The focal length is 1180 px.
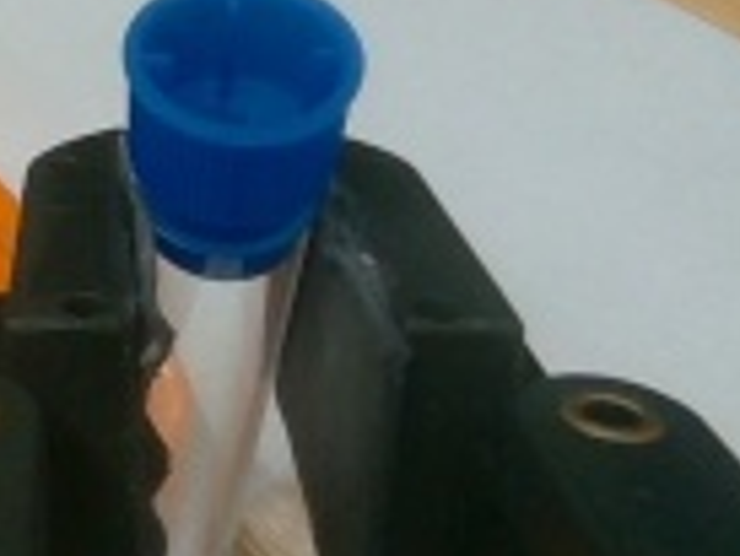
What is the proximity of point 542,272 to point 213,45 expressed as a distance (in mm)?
278

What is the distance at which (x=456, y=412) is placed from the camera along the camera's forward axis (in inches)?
3.06

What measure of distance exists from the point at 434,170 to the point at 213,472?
0.897 feet

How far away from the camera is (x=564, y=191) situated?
363mm

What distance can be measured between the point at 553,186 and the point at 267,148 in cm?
30.5

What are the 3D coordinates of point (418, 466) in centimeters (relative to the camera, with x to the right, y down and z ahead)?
(0.3, 1.2, 7.9)

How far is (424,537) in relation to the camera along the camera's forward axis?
8.1 centimetres

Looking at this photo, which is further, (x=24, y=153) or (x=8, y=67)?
(x=8, y=67)

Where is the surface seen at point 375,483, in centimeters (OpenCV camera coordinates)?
(0.0, 1.3, 7.9)

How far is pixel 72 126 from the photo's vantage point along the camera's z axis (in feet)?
1.182

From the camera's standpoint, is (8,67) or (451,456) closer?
(451,456)

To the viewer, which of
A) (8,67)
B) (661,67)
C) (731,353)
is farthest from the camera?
(661,67)

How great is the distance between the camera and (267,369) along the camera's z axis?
0.292 feet

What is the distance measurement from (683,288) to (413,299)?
0.278 metres

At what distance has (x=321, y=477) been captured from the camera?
0.089 meters

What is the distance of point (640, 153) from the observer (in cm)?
37.7

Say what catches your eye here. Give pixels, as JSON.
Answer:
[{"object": "clear test tube", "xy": [207, 418]}]

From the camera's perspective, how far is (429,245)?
0.274 ft
